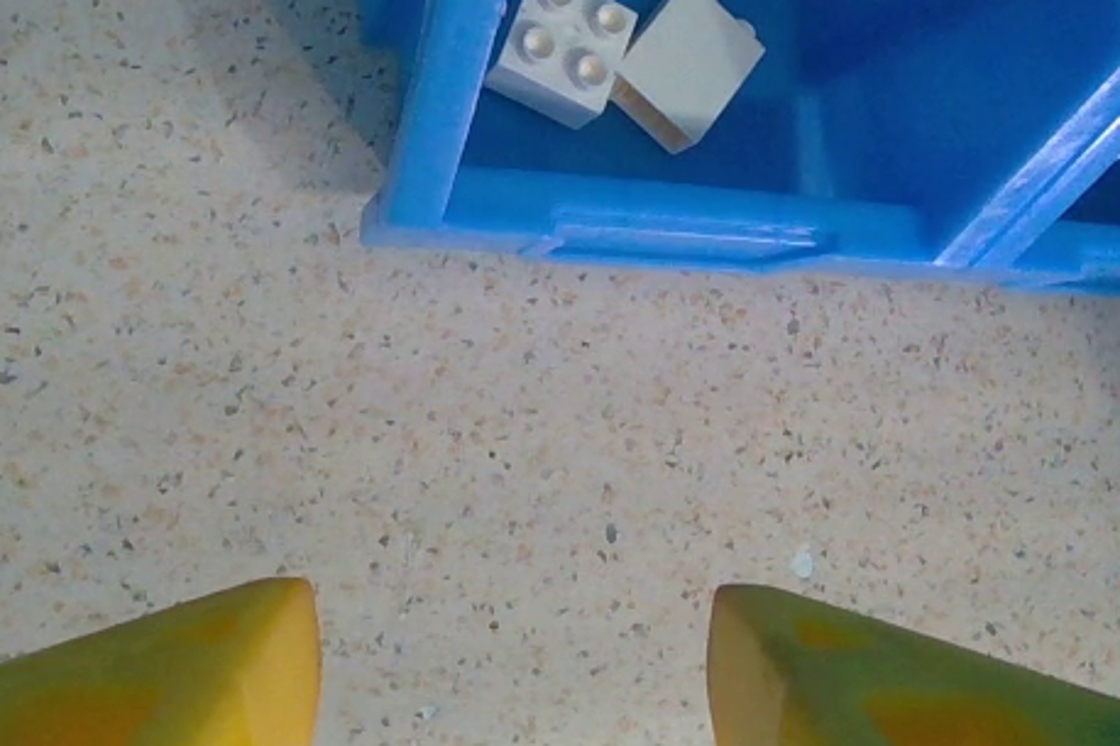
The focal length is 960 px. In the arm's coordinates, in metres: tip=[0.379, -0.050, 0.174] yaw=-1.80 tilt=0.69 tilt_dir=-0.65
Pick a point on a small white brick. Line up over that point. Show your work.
Small white brick: at (561, 55)
Where the gripper would land: (312, 504)
Gap right in the image: about 0.058 m
Gap up in the image: about 0.119 m
Image right, in the arm's axes = (cos(yaw), sin(yaw)) = (cos(-1.80), sin(-1.80)) = (-0.227, -0.974)
Image up, in the arm's axes = (-sin(yaw), cos(yaw)) = (0.974, -0.227)
Move = gap right * image right + gap up * image up = 0.058 * (-0.227, -0.974) + 0.119 * (0.974, -0.227) = (0.103, -0.084) m
Goal = tip + move = (0.379, -0.050) + (0.103, -0.084) = (0.482, -0.134) m
Distance to move = sqrt(0.103^2 + (-0.084)^2) = 0.133 m
Lined up before moving (within 0.02 m)? 0.133 >= 0.02, so no
